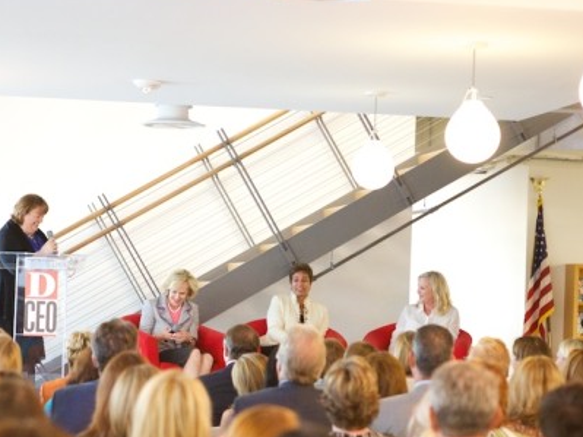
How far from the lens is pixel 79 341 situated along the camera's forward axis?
719 cm

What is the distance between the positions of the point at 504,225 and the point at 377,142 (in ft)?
16.0

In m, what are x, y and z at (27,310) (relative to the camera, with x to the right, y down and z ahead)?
(-1.59, 0.55, 8.03)

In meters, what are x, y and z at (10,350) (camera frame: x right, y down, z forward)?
(-1.17, 0.55, 5.54)

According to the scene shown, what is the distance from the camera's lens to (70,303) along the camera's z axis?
12.9m

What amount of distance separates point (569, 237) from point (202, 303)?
14.5 ft

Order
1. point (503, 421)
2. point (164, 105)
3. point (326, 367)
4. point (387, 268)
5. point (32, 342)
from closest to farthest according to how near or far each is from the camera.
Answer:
point (503, 421)
point (326, 367)
point (32, 342)
point (164, 105)
point (387, 268)

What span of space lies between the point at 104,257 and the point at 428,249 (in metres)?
4.90

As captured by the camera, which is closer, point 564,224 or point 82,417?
point 82,417

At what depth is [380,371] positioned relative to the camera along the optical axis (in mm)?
5820

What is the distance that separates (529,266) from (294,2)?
7.74 metres

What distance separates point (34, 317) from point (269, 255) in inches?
174

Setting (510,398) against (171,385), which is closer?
(171,385)

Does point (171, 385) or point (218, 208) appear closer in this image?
point (171, 385)

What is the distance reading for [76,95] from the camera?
1079 cm

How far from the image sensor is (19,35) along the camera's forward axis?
8.03 meters

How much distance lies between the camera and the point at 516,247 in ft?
46.9

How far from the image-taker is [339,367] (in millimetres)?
4696

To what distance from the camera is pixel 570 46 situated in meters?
7.97

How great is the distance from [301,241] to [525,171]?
314 cm

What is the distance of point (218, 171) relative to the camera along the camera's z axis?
12.9m

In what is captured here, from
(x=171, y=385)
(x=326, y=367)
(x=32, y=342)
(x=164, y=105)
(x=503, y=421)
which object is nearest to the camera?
(x=171, y=385)

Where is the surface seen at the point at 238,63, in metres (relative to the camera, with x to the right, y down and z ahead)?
(-0.35, -1.03, 8.94)
